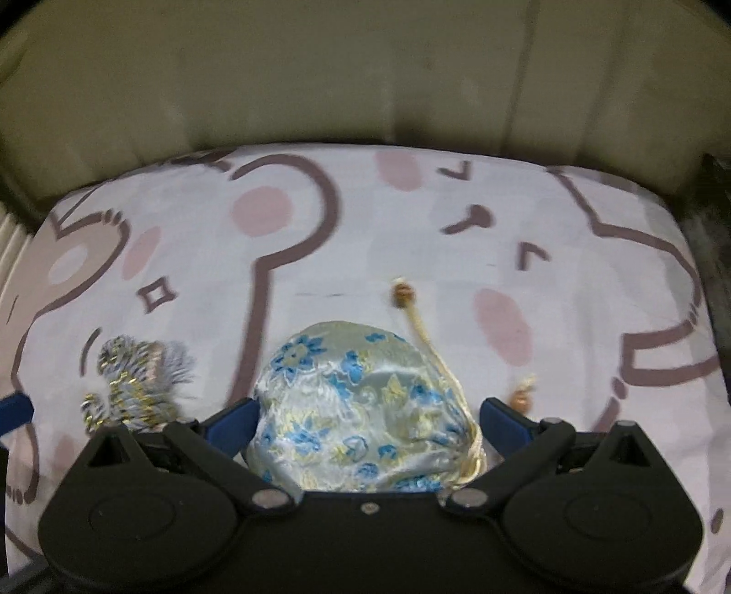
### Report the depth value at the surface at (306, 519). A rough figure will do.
Looks like 5 cm.

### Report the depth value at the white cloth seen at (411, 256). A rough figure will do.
Looks like 20 cm.

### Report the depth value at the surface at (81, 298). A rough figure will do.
Looks like 20 cm.

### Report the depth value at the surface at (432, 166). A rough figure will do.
Looks like 23 cm.

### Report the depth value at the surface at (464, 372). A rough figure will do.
Looks like 17 cm.

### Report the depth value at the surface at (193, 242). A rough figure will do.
Looks like 21 cm.

